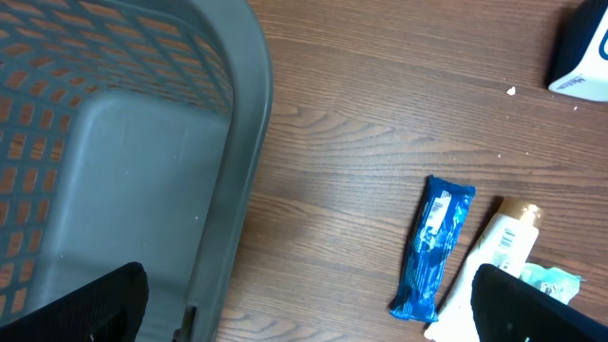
Query: Am I, at my fingertips, closer than 0.16 metres to the white tube? Return JSON.
Result: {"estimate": false}
Query: How far to the left or right of where the gripper is pointing is the basket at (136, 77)? Use metres. Return JSON. Count right as positive.
Result: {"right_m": -0.182}
Query: The blue packet at (450, 196) closer than 0.8 metres to the fingertips? Return JSON.
Result: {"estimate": true}
Query: Along the approach direction, how far is the basket past the fingertips? Use metres. Return JSON.
Result: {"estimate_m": 0.271}
